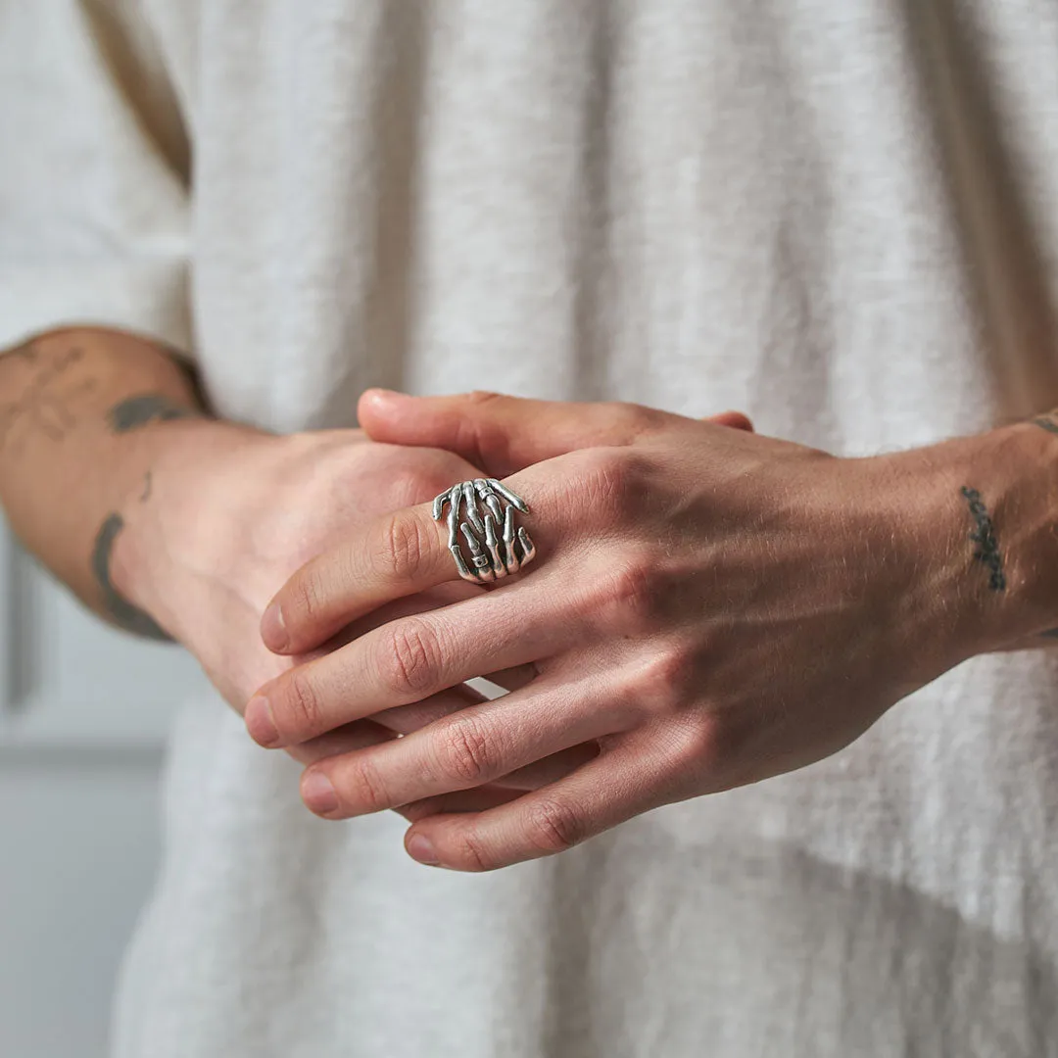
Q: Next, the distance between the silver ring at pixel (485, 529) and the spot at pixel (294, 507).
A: 0.065m
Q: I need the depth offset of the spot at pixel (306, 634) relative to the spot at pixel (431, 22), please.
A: -0.094m
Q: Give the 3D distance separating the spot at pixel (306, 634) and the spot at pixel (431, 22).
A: 0.209m
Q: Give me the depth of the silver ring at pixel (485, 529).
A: 0.326m
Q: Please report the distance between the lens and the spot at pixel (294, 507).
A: 0.366m
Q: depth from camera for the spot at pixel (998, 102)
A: 0.424m
